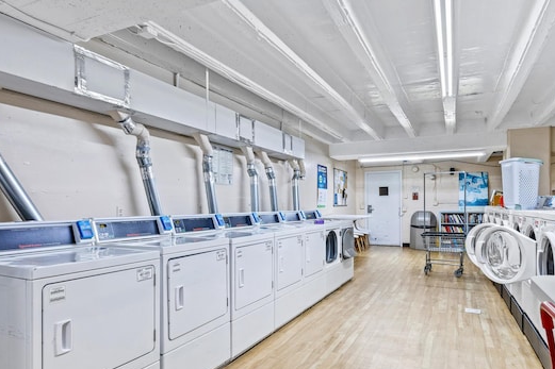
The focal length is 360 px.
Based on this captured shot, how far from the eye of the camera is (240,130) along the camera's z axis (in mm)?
3797

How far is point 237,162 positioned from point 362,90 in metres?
1.79

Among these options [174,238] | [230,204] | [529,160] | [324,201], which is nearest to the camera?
[174,238]

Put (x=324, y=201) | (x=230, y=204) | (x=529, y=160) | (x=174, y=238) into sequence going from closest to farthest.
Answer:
1. (x=174, y=238)
2. (x=230, y=204)
3. (x=529, y=160)
4. (x=324, y=201)

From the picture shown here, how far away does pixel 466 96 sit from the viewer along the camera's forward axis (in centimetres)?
473

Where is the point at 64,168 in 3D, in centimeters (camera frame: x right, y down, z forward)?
(-141, -10, 239)

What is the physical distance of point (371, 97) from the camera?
4.78 metres

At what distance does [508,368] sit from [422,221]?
21.5 ft

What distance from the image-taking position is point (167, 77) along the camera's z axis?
3.26 metres

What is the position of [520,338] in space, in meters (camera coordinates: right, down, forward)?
(2.04, 1.30, 2.95)

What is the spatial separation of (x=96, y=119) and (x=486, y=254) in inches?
168

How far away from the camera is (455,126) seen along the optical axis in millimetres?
6010

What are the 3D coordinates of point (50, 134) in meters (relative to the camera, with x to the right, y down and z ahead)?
(-1.46, -0.32, 2.33)

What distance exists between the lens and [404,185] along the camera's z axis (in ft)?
30.1

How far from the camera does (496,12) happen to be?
8.69 feet

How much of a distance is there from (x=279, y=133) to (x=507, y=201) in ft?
11.2

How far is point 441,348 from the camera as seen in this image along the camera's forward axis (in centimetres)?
277

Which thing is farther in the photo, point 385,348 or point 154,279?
point 385,348

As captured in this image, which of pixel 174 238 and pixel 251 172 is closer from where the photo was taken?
pixel 174 238

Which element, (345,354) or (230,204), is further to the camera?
(230,204)

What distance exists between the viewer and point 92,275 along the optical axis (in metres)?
1.61

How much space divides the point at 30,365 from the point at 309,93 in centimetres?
382

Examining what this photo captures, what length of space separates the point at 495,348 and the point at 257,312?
191 centimetres
